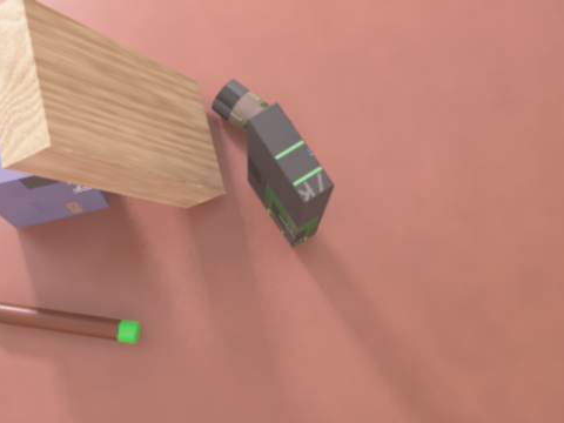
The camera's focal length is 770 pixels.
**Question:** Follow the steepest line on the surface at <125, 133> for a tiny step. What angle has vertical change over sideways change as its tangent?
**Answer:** approximately 61 degrees

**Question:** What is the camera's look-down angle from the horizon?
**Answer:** approximately 75 degrees

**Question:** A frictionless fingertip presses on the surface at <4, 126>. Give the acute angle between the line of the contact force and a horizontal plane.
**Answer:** approximately 61 degrees

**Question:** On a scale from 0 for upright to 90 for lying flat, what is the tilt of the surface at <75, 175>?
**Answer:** approximately 0 degrees

